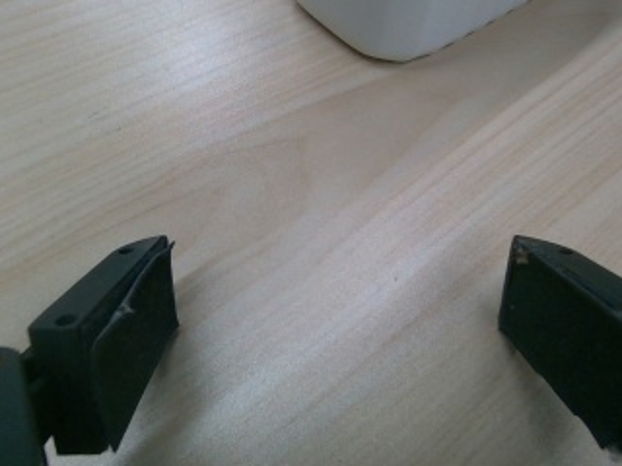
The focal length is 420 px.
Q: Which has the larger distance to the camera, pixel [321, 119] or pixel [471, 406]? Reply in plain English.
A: My answer is pixel [321, 119].
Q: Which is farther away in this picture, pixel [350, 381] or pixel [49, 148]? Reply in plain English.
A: Pixel [49, 148] sits farther back.
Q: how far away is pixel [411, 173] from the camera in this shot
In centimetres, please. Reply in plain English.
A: Roughly 12.7 cm.
